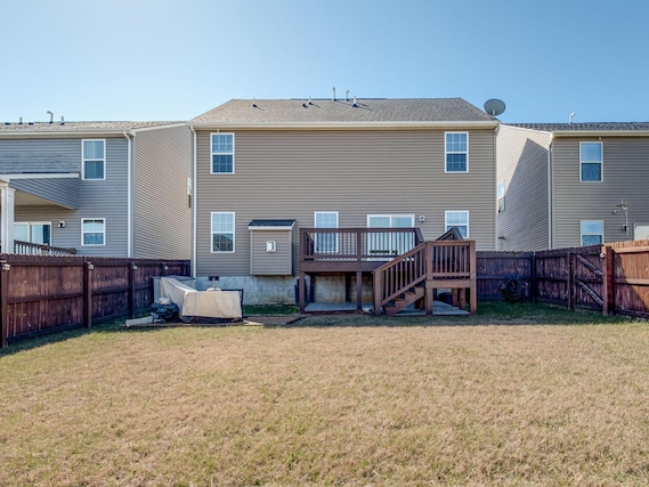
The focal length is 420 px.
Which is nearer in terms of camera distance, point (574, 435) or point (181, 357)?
point (574, 435)

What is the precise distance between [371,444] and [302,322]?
6072 mm

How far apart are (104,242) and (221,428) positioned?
12.4m

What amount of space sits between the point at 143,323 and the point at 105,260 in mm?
1776

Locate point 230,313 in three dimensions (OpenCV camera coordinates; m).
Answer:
(-1.99, 1.48, 8.90)

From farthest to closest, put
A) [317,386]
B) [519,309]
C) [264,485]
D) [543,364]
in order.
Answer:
[519,309], [543,364], [317,386], [264,485]

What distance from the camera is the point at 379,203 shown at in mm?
13410

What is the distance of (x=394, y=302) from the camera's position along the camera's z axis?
993 centimetres

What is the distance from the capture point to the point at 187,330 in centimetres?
804

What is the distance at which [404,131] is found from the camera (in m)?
13.5

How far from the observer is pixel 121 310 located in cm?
1011

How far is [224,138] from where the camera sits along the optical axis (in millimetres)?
13584

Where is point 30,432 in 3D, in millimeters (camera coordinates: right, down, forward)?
(-2160, 1389, 3089)

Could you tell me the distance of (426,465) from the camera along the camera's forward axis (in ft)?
8.50

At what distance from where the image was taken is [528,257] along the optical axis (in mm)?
12740

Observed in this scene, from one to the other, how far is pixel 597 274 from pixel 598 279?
0.13 m

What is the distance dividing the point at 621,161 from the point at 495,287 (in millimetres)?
6394

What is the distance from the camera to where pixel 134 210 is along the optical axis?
13706 mm

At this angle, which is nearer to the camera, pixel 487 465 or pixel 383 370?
pixel 487 465

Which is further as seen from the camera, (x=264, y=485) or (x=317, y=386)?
(x=317, y=386)

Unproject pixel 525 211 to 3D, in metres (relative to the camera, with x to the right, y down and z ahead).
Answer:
(7.92, -1.26, 16.48)

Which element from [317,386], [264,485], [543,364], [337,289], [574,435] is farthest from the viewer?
[337,289]

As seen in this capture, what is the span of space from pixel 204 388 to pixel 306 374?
1.06 metres
